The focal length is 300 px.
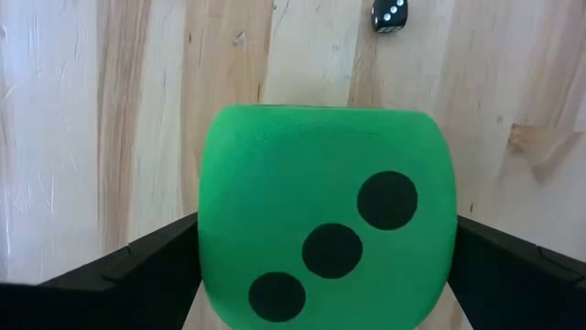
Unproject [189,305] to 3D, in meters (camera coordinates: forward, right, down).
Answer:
(0.089, -0.032, 0.042)

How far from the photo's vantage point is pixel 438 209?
0.08 metres

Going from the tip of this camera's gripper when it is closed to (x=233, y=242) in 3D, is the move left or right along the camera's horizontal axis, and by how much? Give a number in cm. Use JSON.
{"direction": "left", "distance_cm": 2.7}

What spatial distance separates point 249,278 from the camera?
82 millimetres

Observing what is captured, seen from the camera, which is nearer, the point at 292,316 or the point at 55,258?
the point at 292,316

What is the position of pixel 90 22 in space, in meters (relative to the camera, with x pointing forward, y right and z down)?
(0.146, -0.102, -0.072)

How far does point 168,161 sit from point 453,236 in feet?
0.46

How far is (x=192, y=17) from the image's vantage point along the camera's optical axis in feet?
0.48

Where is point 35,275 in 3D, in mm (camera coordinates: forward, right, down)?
(172, -153, 63)

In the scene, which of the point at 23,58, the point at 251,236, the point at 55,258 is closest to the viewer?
the point at 251,236

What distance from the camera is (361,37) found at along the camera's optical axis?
5.83 inches

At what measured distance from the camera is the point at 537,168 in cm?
16.2

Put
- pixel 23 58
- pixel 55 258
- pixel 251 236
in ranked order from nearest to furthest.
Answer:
pixel 251 236 → pixel 23 58 → pixel 55 258

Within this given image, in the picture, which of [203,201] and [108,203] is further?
[108,203]

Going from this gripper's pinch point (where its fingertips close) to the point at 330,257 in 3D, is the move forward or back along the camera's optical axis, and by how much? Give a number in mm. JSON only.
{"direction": "back", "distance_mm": 28}

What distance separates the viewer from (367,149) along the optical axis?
78 mm

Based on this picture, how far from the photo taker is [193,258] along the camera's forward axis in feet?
0.29

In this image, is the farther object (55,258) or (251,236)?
(55,258)

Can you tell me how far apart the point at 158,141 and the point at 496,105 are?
0.592 ft

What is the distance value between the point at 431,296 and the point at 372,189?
3.7cm

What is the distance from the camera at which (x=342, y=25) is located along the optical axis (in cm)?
14.7

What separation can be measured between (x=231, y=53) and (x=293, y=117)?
0.296ft

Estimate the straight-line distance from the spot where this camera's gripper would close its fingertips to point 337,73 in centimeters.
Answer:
8.0

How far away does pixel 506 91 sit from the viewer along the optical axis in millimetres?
154

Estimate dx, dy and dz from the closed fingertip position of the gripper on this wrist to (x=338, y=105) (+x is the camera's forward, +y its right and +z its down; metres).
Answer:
(0.045, 0.012, -0.051)

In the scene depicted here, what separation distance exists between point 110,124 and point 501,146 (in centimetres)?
21.0
